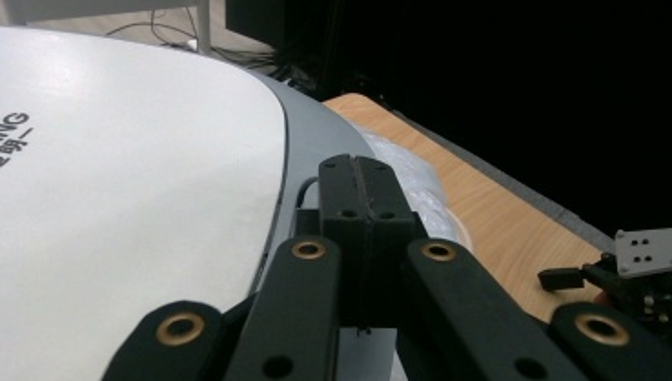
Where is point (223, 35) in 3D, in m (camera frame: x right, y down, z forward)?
(-0.615, -0.841, 2.138)

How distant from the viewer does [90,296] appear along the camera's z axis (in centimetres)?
8.5

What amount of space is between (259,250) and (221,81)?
8.1cm

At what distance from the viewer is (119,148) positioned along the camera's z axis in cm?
11.7

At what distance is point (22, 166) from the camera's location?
10.4 cm

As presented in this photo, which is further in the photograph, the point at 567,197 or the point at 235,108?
the point at 567,197

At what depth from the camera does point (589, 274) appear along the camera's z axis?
0.405m

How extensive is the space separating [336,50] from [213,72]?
1.509m

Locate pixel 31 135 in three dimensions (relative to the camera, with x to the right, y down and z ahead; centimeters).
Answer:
(-8.9, -1.6, 11.2)

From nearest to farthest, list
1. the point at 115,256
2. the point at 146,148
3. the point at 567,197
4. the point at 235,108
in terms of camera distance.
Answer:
the point at 115,256 < the point at 146,148 < the point at 235,108 < the point at 567,197

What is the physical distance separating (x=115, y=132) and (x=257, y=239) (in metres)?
0.060

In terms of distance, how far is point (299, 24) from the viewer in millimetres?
1725

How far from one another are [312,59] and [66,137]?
5.699ft

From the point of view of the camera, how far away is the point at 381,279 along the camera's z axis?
0.088 meters

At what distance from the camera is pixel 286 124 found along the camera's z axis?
0.466 feet

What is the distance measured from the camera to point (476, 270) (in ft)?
0.236

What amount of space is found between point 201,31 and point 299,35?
54.3 cm

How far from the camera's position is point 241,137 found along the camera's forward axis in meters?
0.131

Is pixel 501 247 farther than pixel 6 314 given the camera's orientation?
Yes

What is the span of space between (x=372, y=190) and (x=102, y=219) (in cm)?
6.9

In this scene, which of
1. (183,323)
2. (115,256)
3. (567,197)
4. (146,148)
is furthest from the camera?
(567,197)

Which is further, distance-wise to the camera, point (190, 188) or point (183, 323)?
point (190, 188)

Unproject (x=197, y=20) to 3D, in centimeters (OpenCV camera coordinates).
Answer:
(-68.2, -83.2, 192.9)
